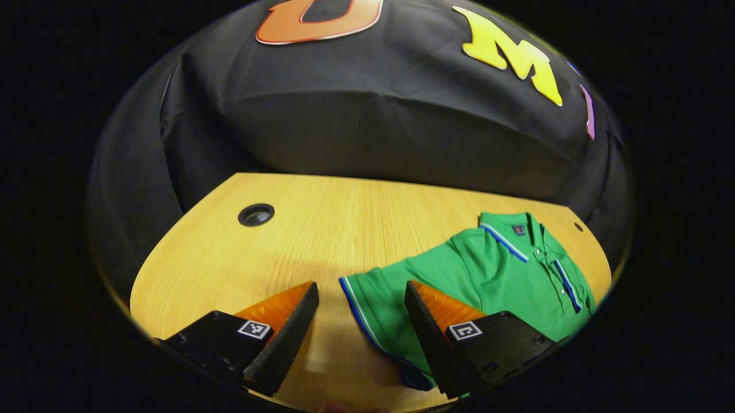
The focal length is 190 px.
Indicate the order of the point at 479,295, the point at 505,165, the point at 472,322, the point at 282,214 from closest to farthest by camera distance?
the point at 472,322 → the point at 479,295 → the point at 282,214 → the point at 505,165

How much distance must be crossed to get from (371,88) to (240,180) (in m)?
0.296

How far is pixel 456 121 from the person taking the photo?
0.257m

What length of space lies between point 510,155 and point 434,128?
0.191m

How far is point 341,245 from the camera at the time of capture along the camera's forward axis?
181mm

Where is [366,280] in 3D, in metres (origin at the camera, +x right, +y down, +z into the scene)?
(0.000, 0.068, 0.146)

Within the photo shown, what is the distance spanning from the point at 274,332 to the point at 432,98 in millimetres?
367

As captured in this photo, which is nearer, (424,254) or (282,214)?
(424,254)

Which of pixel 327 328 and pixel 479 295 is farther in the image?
pixel 479 295

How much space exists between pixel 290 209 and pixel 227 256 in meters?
0.108

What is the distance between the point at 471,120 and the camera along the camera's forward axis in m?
0.252

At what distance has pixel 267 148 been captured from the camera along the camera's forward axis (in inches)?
11.59

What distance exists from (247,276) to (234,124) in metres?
0.324

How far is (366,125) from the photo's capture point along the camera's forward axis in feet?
0.903

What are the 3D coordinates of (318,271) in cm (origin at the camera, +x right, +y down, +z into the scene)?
(-4.2, 6.1, 15.0)

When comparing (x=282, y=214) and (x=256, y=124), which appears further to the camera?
(x=256, y=124)

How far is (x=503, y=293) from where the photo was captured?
128mm

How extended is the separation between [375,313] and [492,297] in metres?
0.113

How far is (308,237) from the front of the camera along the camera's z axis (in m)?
0.184

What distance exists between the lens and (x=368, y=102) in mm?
250

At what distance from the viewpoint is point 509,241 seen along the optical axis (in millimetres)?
197

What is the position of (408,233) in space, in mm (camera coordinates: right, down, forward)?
(49, 31, 207)

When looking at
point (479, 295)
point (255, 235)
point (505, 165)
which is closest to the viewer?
point (479, 295)
